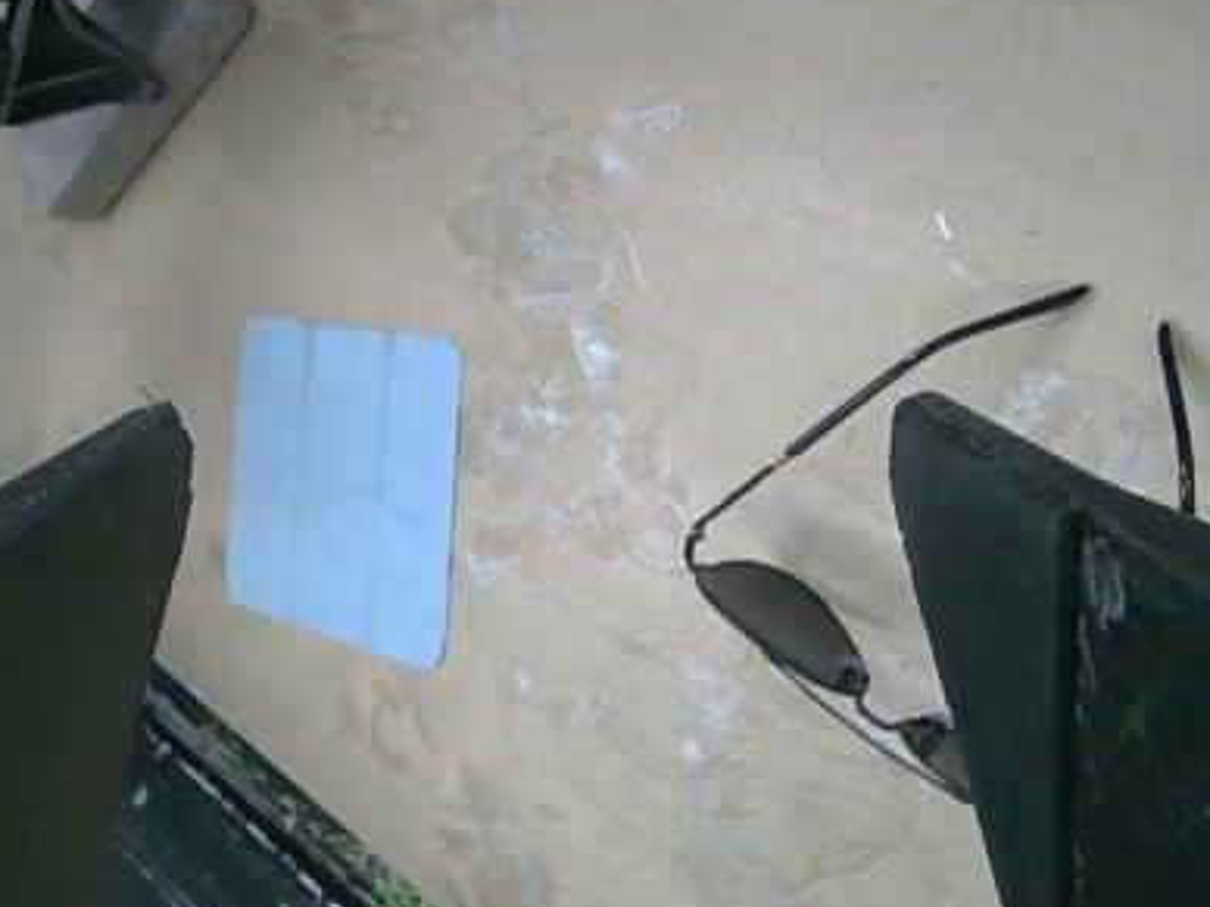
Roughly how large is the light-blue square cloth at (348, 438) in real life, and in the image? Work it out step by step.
Physical span ≈ 13.6 cm
Endpoints: (334, 637), (356, 329)
Apparent span = sqrt((356 - 334)^2 + (637 - 329)^2) = 309 px
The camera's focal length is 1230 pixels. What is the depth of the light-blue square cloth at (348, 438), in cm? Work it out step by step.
Depth = focal length * physical span / apparent span = 1230 * 13.6 / 309 = 54.1 cm
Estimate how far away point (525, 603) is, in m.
0.478
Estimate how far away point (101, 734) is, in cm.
12.2
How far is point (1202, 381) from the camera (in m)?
0.339
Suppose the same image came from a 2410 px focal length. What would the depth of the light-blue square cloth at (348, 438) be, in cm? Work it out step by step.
Depth = focal length * physical span / apparent span = 2410 * 13.6 / 309 = 106.1 cm
